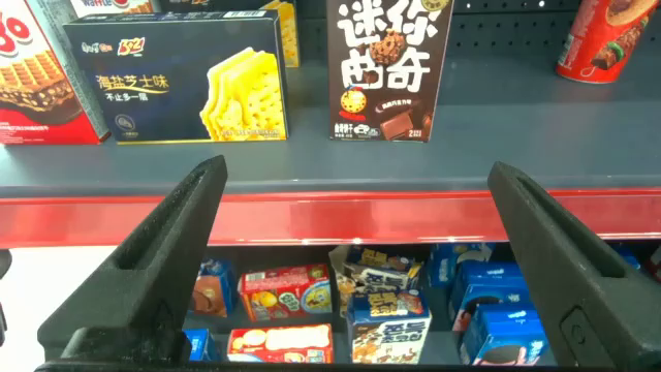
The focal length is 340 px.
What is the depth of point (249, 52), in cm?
25.9
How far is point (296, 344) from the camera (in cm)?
49.2
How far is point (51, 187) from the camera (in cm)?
24.8
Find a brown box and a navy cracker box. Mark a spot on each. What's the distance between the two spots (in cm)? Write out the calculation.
Brown box: pixel (390, 67), depth: about 26.0 cm
Navy cracker box: pixel (177, 76), depth: about 26.7 cm
Gap in the image plane: about 16.8 cm
Depth gap = 26.7 - 26.0 = 0.7 cm
Straight-line distance = sqrt(gap in the image plane^2 + depth gap^2) = sqrt(16.8^2 + 0.7^2) = 16.8 cm
